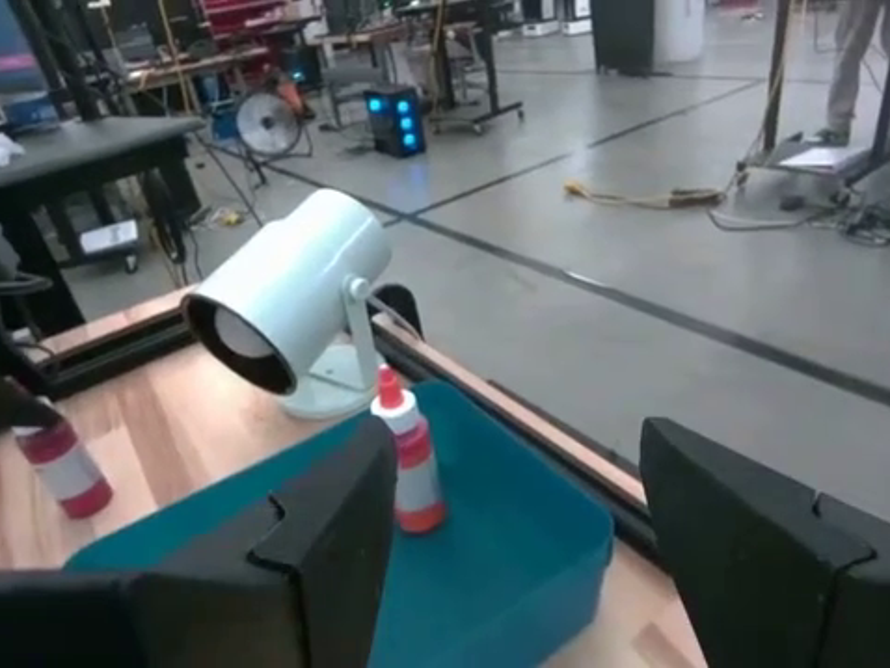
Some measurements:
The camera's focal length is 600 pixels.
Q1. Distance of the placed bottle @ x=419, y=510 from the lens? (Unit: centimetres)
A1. I'd say 38.5 centimetres.

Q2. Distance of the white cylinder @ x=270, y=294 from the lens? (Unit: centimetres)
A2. I'd say 44.0 centimetres.

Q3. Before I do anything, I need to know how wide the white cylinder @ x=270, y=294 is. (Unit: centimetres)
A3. It measures about 9.6 centimetres.

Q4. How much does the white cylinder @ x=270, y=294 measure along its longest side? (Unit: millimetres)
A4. I'd guess 172 millimetres.

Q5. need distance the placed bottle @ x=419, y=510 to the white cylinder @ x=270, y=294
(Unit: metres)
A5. About 0.190 metres.

